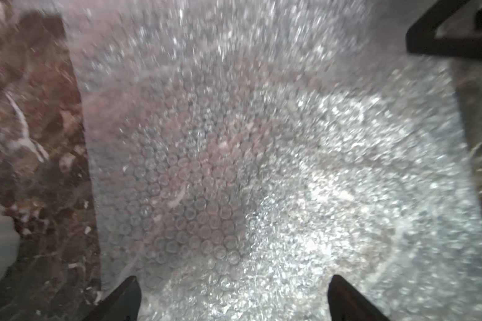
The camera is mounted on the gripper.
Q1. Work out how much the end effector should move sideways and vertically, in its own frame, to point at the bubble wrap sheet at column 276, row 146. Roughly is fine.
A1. 38 mm right, 22 mm up.

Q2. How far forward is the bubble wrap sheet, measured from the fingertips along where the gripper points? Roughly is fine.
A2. 108 mm.

